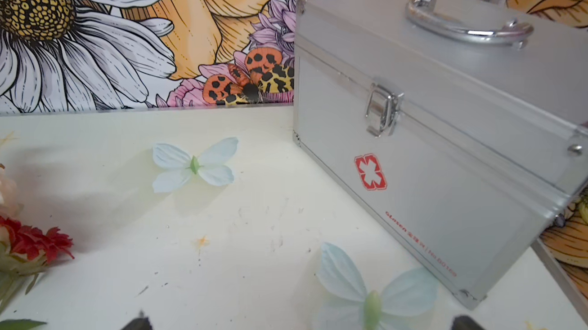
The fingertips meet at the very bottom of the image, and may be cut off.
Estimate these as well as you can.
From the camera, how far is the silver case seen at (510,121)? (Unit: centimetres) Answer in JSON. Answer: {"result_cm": 16.7}
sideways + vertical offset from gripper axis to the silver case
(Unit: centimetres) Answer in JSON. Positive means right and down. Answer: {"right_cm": 11.5, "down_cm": -3.0}
